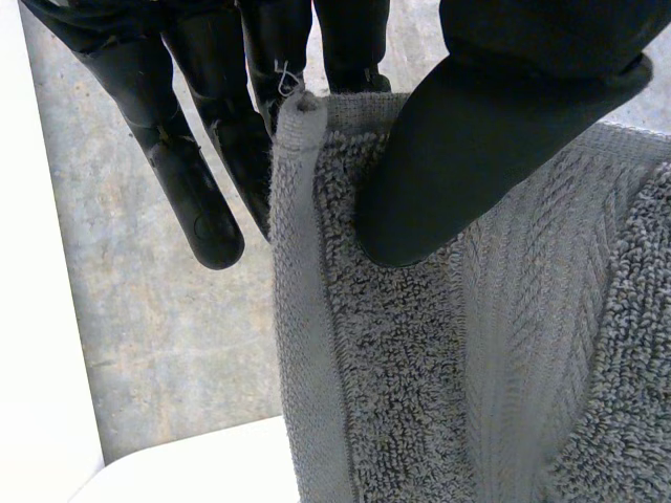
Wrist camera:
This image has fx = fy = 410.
* **range the surface at (x=420, y=48) to the surface at (x=105, y=183):** 54.7 centimeters
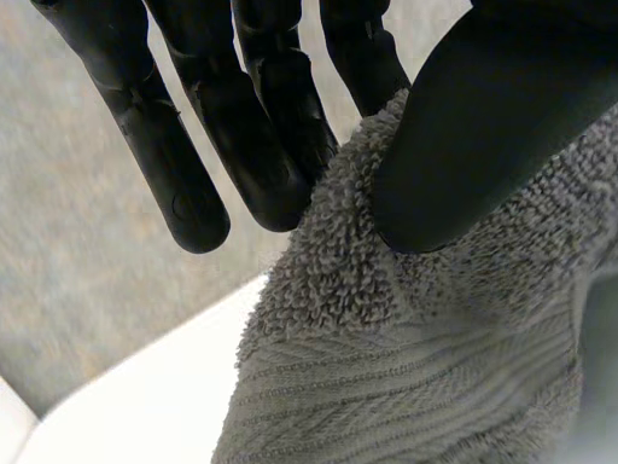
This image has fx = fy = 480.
* **range the surface at (x=123, y=189) to the surface at (x=52, y=250):** 12.3 centimeters
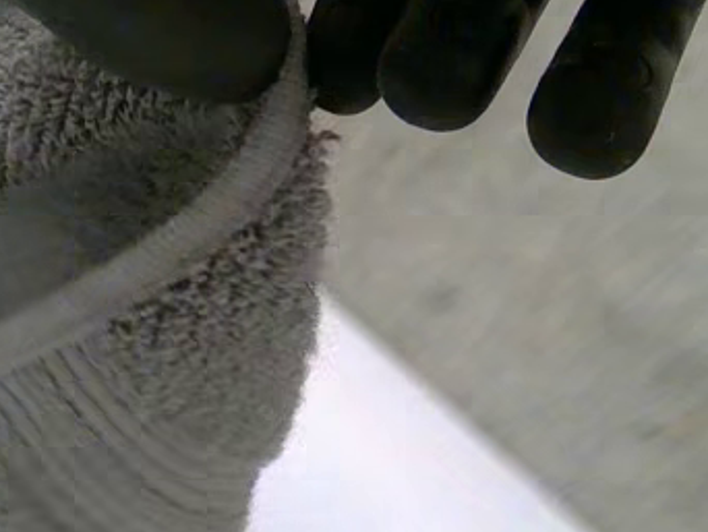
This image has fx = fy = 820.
* **range the surface at (x=363, y=145) to the surface at (x=454, y=485):** 29.4 centimeters
